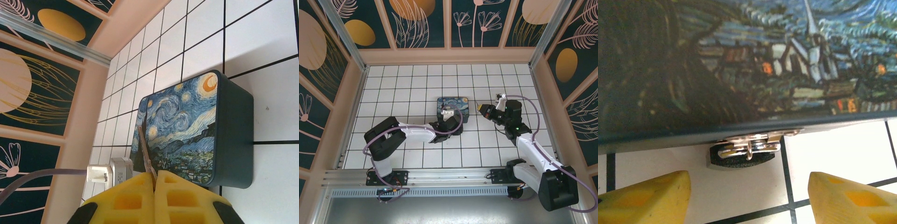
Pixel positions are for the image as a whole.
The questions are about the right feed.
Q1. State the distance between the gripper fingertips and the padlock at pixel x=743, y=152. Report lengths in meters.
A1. 0.014

